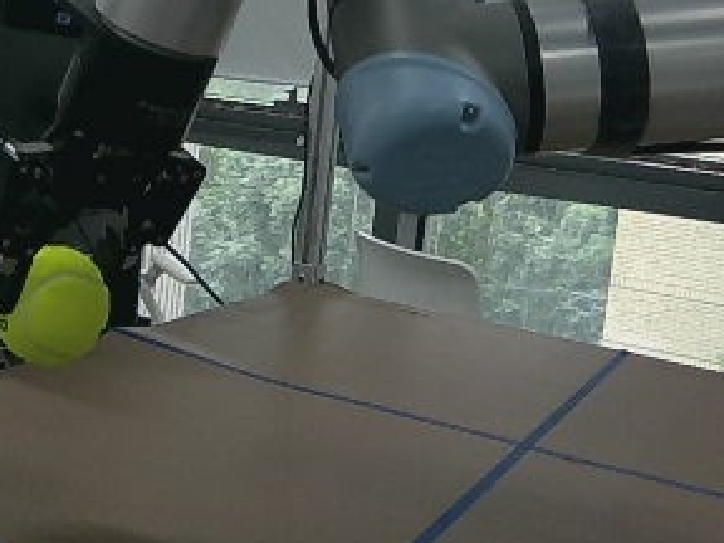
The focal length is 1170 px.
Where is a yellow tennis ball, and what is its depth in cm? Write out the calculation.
Location: (56, 320)
Edge pixels: (24, 360), (92, 261)
Size in pixels = √((92 - 24)² + (360 - 261)²) = 120 px
True size ≈ 6.8 cm
Distance from the camera = focal length × true size / size in pixels = 1170 × 6.8 / 120 = 66.3 cm
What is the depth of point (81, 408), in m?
0.878
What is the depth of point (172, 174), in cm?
67.5
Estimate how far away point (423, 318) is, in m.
1.299
